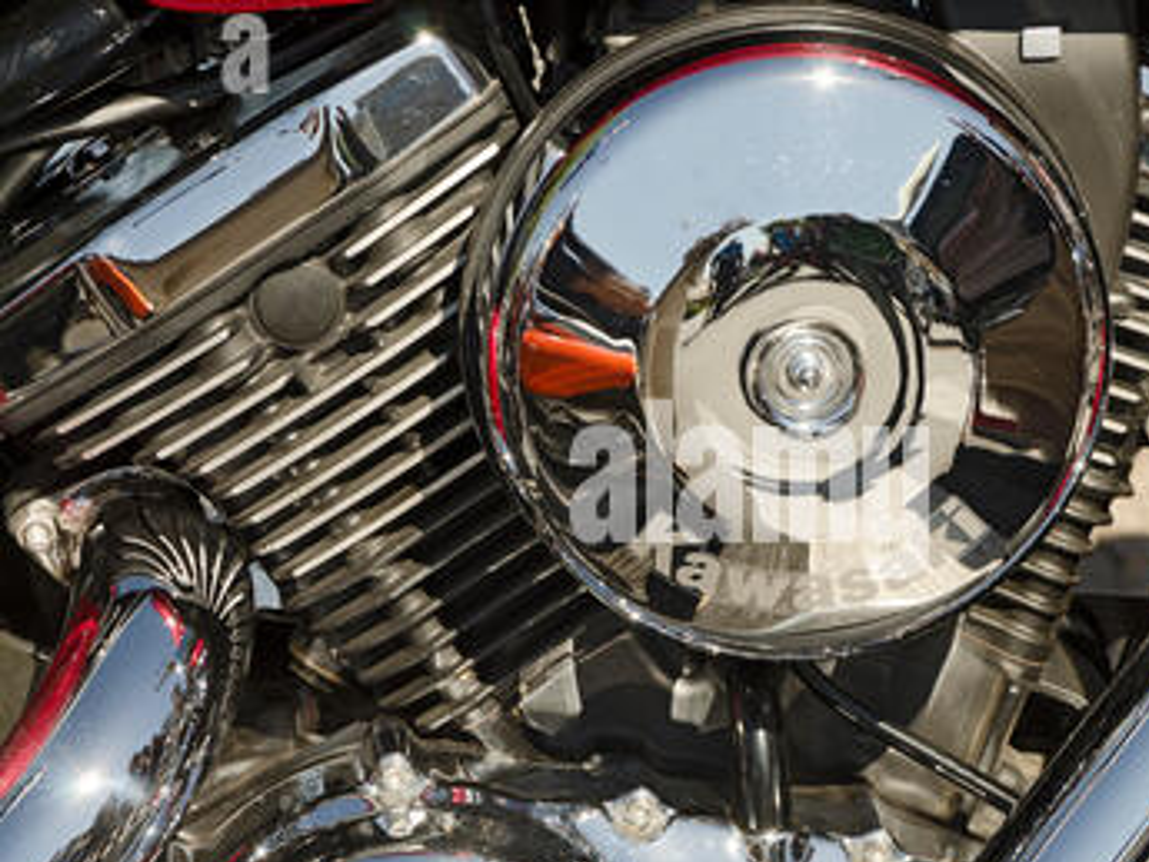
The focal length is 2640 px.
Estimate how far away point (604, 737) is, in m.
0.950
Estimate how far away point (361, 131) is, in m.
0.845
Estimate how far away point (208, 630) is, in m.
0.870
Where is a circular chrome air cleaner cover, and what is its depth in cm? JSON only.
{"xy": [784, 331], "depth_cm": 82.1}
